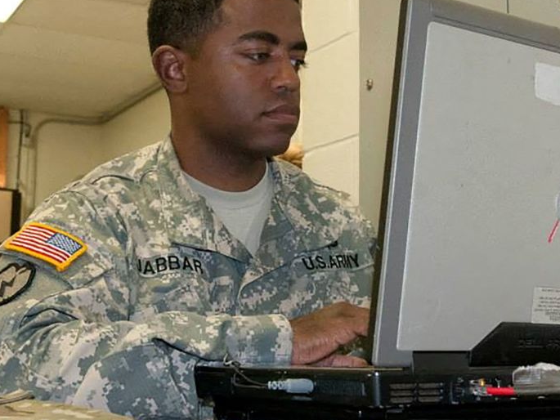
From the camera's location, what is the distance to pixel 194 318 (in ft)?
3.41

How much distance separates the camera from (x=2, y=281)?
114 cm

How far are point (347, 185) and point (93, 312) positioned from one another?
0.87m

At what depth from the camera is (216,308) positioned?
4.44ft

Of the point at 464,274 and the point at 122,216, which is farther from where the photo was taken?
the point at 122,216

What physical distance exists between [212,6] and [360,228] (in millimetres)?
455

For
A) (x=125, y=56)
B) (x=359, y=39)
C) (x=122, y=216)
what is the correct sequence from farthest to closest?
(x=125, y=56), (x=359, y=39), (x=122, y=216)

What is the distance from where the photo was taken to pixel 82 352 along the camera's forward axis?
1024 mm

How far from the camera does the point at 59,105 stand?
233 inches

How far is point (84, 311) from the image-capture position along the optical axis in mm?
1159

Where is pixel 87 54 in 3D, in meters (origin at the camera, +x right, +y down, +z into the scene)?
(-1.03, -0.83, 4.83)

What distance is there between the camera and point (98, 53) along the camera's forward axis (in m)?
4.81

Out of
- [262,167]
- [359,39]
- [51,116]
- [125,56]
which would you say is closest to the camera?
[262,167]

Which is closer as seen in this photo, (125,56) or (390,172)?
(390,172)

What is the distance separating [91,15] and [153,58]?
2.82m

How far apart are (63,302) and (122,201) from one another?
254 mm

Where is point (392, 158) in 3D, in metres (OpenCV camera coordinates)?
(0.08, -0.04, 0.66)

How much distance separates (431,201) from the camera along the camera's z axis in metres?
0.68

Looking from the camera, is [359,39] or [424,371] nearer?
[424,371]

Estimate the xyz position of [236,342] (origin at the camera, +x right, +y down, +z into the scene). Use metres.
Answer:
(-0.05, 0.15, 1.00)

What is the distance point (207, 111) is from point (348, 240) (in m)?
0.32

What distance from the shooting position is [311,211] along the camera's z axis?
1.53 m

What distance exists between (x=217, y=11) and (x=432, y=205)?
0.92m
